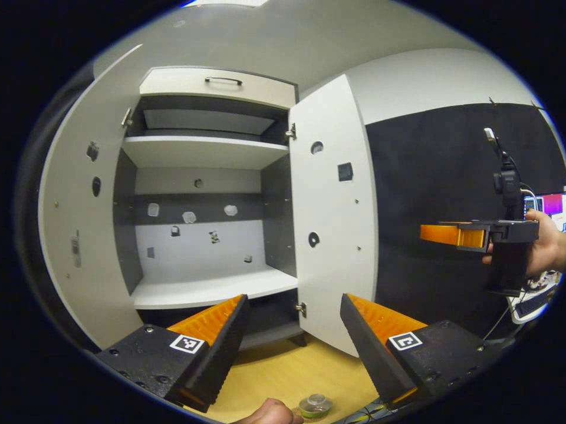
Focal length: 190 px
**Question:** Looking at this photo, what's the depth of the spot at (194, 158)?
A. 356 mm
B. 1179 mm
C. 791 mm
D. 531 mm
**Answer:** D

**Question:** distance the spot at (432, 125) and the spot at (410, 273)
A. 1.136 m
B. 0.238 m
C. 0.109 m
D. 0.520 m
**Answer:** A

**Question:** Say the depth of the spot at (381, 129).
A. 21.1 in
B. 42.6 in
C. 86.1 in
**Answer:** B

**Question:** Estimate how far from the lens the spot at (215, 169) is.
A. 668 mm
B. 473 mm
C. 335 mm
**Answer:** A

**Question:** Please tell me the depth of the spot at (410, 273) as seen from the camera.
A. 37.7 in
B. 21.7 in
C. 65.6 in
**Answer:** A

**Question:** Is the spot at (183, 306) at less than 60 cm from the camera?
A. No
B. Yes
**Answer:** B

